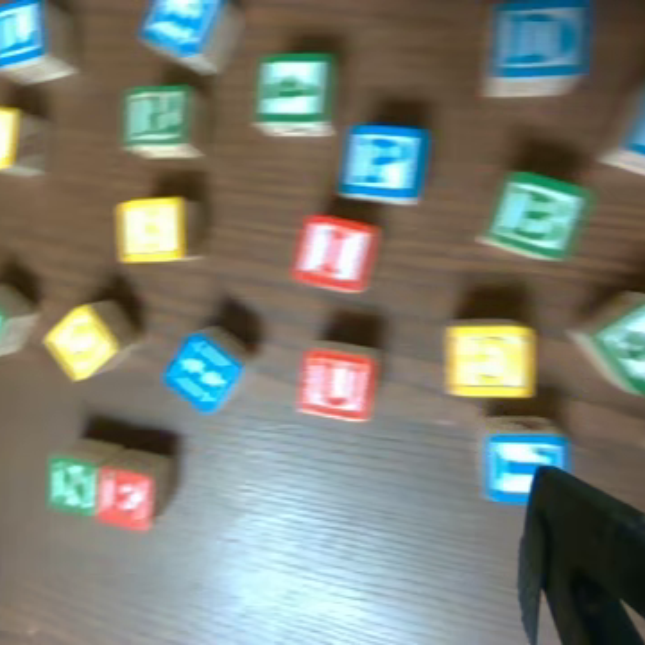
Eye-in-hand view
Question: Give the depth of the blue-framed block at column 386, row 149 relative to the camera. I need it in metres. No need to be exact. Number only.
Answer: 0.25

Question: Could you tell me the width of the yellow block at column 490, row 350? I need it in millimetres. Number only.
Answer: 35

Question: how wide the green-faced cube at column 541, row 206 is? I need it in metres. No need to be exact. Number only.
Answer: 0.03

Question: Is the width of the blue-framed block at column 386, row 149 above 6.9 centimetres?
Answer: No.

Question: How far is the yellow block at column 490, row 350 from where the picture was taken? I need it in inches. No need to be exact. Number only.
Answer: 10

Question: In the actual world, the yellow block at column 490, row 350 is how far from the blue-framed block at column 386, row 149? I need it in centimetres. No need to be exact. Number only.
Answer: 10

